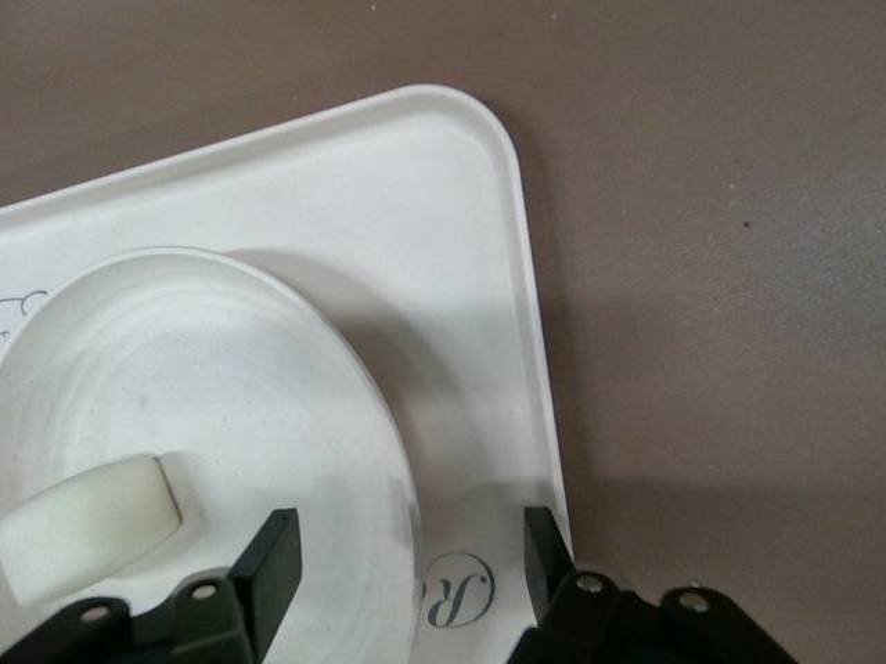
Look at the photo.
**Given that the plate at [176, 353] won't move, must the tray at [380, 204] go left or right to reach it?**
left

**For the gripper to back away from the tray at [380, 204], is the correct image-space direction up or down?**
down

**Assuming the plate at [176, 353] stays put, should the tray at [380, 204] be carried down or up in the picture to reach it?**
down

